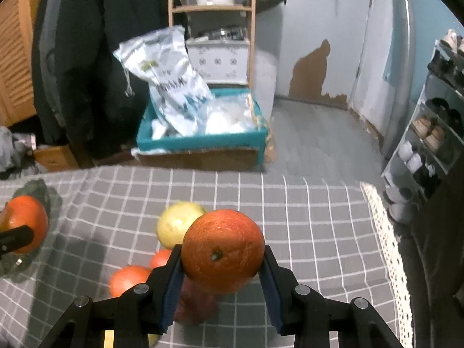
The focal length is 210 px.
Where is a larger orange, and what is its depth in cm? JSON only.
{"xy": [223, 246], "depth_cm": 8.8}
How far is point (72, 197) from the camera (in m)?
0.33
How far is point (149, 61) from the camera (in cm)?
42.5
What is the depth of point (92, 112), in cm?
54.0
